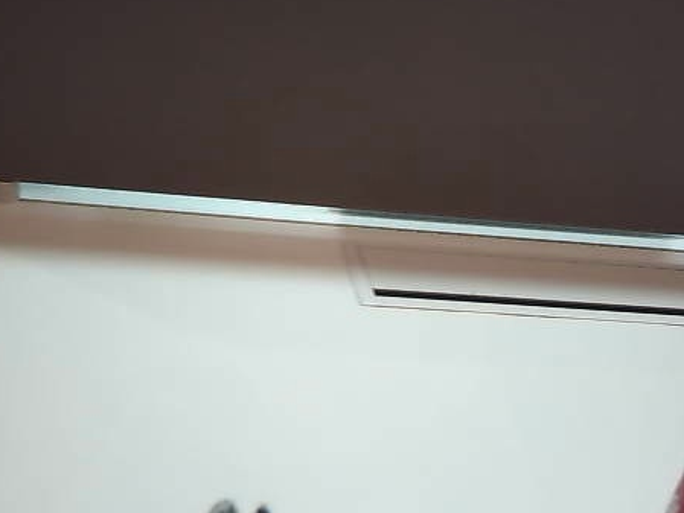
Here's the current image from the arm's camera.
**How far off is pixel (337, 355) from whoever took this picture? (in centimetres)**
I'd estimate 46.5 centimetres.

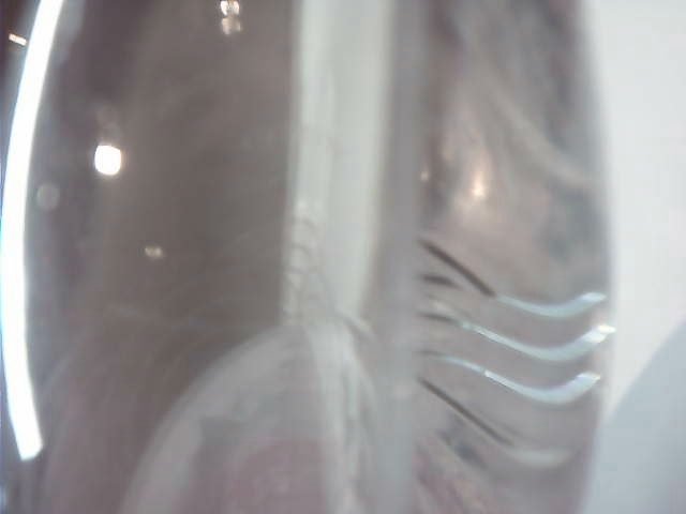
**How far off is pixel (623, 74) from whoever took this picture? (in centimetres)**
I'd estimate 16.2 centimetres.

